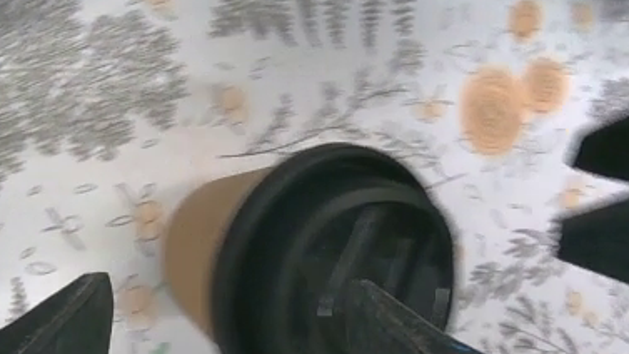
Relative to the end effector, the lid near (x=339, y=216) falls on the right.
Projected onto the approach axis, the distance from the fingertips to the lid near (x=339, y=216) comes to 0.036 meters.
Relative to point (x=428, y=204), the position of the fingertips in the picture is lower.
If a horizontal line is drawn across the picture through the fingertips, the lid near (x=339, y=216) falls above it.
